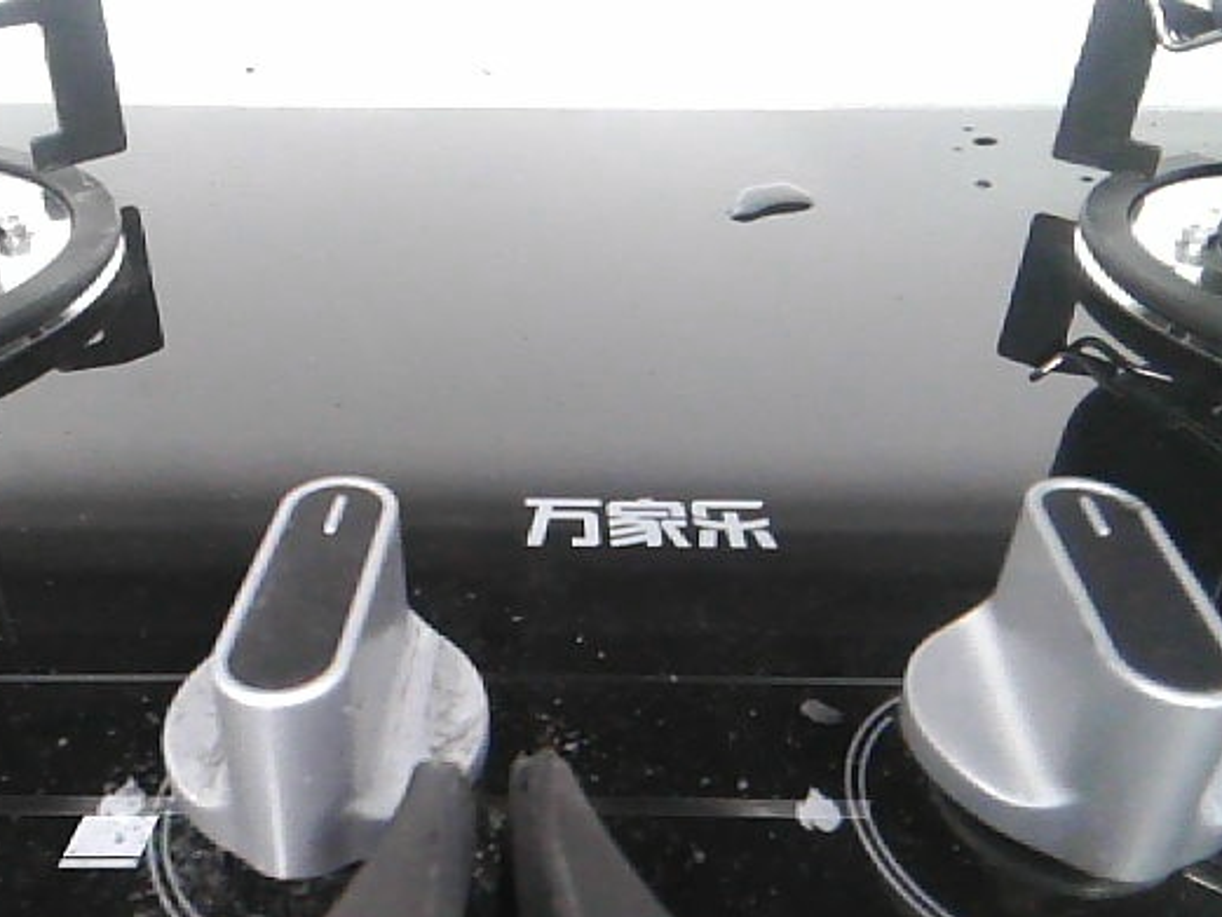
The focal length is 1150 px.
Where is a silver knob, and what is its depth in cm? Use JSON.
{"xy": [320, 681], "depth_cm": 12.6}
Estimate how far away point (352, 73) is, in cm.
52.4
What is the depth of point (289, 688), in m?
0.125
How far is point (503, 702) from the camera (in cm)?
18.0
